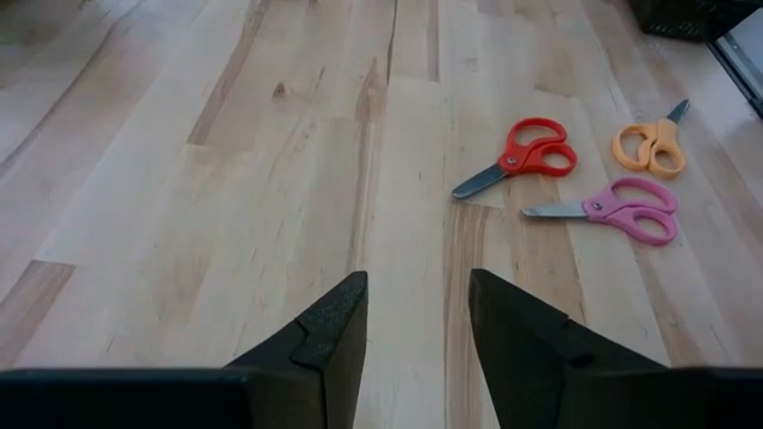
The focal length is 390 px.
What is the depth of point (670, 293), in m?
0.239
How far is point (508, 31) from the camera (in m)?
0.395
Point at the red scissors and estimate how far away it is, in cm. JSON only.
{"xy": [520, 161], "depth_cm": 27.8}
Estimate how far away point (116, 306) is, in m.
0.190
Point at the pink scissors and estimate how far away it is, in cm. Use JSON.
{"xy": [610, 210], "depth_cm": 26.3}
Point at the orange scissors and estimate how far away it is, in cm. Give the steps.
Location: (661, 143)
Opposite edges: (617, 135), (676, 139)
Size in pixels = sqrt((676 - 617)^2 + (139 - 135)^2) = 59 px
Actual size ≈ 4.8 cm
Depth = focal length * actual size / size in pixels = 390 * 4.8 / 59 = 31.7 cm
